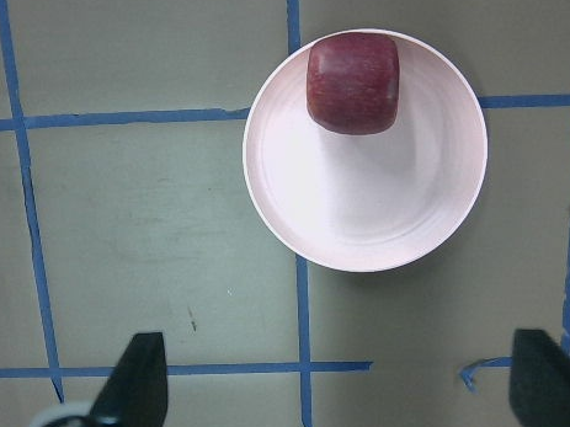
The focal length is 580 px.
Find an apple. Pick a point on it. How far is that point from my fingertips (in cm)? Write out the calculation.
Where the fingertips would meet: pixel (337, 345), depth: about 15.9 cm
Apple: pixel (352, 65), depth: about 39.7 cm
Forward = object depth - fingertip depth = 39.7 - 15.9 = 23.8 cm
Right of the fingertips: about 2.8 cm
Down from the fingertips: about -13.5 cm
Distance = sqrt(forward^2 + right^2 + down^2) = sqrt(23.8^2 + 2.8^2 + (-13.5)^2) = 27.5 cm
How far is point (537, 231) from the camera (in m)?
0.500
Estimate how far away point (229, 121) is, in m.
0.488
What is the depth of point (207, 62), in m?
0.477
